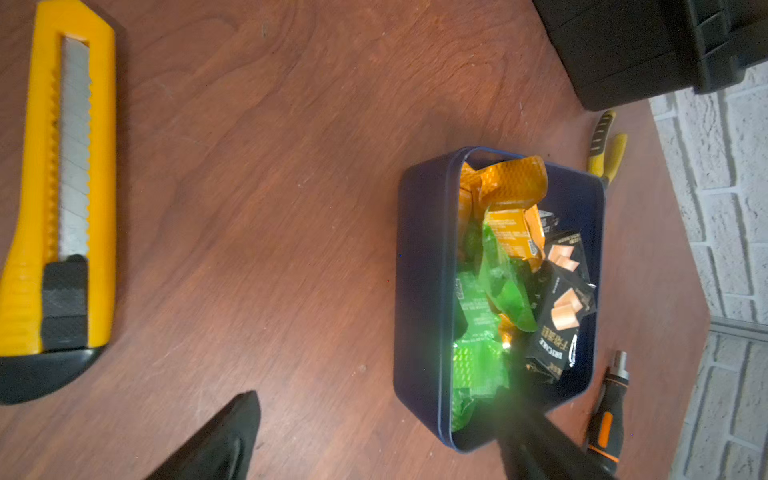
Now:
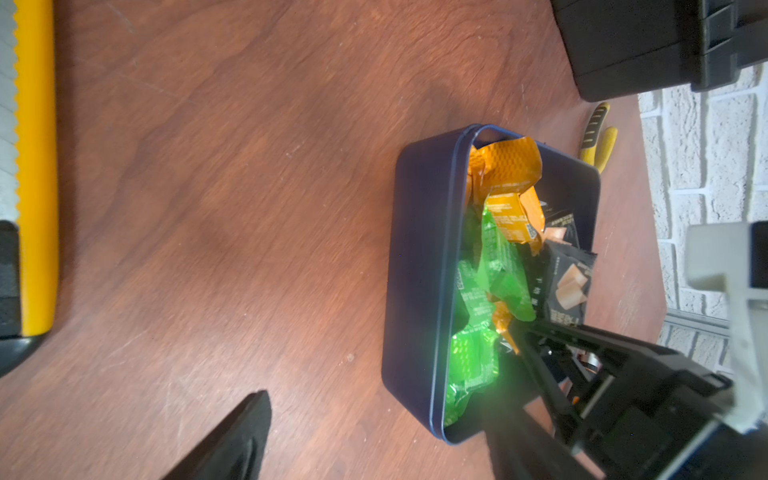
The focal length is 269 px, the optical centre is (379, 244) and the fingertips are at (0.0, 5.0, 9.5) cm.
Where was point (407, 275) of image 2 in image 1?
[412, 289]
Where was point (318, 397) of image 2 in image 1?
[333, 406]
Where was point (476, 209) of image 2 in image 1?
[478, 223]
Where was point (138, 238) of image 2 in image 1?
[176, 264]
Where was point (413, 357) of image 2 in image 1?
[418, 364]
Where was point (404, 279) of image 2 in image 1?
[409, 290]
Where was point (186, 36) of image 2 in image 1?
[213, 96]
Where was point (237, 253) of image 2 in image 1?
[257, 274]
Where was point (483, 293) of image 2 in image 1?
[486, 304]
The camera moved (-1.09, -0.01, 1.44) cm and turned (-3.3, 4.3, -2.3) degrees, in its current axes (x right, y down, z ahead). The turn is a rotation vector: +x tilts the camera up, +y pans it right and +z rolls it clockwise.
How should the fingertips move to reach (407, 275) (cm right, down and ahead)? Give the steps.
Same point in image 1: (412, 289)
Lens distortion: small
Without the rotation = (412, 289) rotated by (3.3, -4.3, 2.3) degrees = (390, 274)
Disparity in x = 390 - 407 = -17 px
Pixels from centre = 390 - 379 = 11 px
Depth = (focal length × move right - pixels from centre × move ahead) / disparity = (269 × (-1.09) - 11 × 1.44) / (-17) = (-293.21 - 15.84) / (-17) = -309.05 / (-17) = 18.2 cm
Right of the camera = (x - centre x) × depth / focal length = (407 - 379) × 18.2 / 269 = 1.9 cm
Down from the camera = (y - centre y) × depth / focal length = (275 - 244) × 18.2 / 269 = 2.1 cm
From the fingertips = (right, down, depth) - fingertips = (1.9, 2.1, 18.2) - (0.0, 5.0, 9.5) = (1.9, -2.9, 8.7) cm
Between the fingers? no
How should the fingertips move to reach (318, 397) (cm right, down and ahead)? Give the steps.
Same point in image 1: (333, 406)
Lens distortion: small
Without the rotation = (333, 406) rotated by (3.3, -4.3, 2.3) degrees = (308, 386)
Disparity in y = 386 - 397 = -11 px
Pixels from centre = 386 - 244 = 142 px
Depth = (focal length × move down - pixels from centre × move ahead) / disparity = (269 × (-0.01) - 142 × 1.44) / (-11) = (-2.69 - 204.48) / (-11) = -207.17 / (-11) = 18.8 cm
Right of the camera ≈ -4.2 cm
Down from the camera ≈ 10.0 cm
From the fingertips = (right, down, depth) - fingertips = (-4.2, 10.0, 18.8) - (0.0, 5.0, 9.5) = (-4.2, 5.0, 9.3) cm
Between the fingers? no
